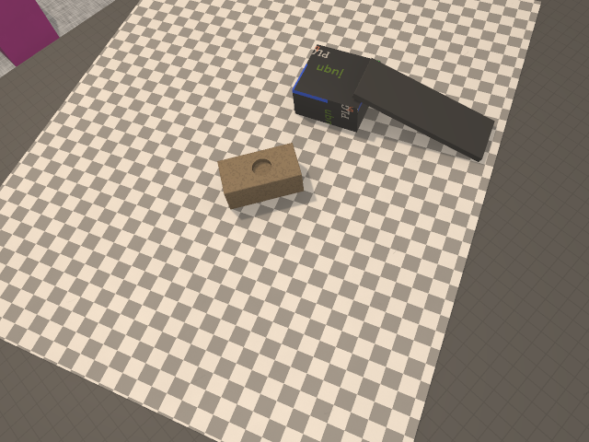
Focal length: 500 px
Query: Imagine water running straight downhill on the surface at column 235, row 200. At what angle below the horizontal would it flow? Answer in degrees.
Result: 90 degrees
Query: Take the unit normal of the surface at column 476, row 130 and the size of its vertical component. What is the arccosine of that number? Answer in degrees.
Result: 17 degrees
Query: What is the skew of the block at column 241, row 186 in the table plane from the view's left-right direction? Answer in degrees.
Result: 14 degrees
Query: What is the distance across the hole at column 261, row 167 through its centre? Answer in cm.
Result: 1.6 centimeters
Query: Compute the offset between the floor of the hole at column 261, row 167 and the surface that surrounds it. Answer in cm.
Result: 0.5 centimeters
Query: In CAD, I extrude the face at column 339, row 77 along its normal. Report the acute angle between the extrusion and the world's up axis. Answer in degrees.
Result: 0 degrees
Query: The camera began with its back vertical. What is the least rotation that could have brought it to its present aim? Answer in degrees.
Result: 63 degrees
